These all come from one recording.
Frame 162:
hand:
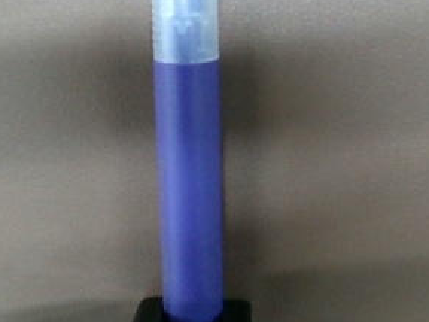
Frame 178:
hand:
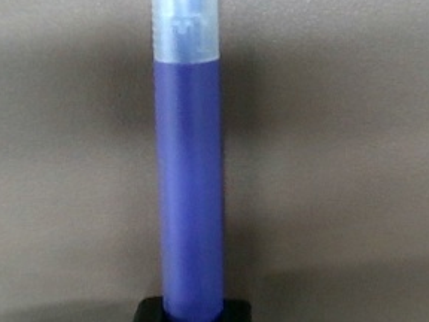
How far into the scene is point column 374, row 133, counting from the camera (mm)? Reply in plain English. About 143 mm.
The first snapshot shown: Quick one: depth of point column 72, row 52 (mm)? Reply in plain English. Close to 139 mm.
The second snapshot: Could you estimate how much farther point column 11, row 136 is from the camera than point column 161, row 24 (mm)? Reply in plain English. 21 mm behind.
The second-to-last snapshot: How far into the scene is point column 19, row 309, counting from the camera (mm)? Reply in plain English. Maybe 161 mm.
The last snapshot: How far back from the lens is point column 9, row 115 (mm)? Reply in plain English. I'd estimate 145 mm.
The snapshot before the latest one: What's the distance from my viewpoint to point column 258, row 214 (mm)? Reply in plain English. 150 mm from the camera.
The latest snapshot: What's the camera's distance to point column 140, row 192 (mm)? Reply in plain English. It's roughly 150 mm from the lens.
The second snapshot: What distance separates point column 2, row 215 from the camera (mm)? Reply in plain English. That's 153 mm.
